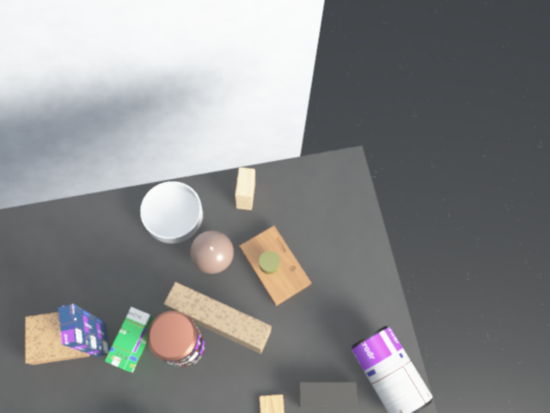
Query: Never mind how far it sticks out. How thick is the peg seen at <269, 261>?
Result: About 1.3 inches
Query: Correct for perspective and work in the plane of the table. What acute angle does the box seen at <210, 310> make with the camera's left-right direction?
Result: About 24 deg
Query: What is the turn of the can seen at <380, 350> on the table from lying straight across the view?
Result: About 61 deg
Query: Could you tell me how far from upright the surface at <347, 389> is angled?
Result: About 90 deg
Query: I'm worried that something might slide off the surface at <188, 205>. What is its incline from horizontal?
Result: About 0 deg
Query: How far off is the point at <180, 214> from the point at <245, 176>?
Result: About 5.2 inches
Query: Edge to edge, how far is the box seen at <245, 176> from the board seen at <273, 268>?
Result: About 1.8 inches
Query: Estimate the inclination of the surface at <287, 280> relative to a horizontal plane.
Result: About 0 deg
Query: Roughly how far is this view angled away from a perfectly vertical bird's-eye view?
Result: About 20 deg
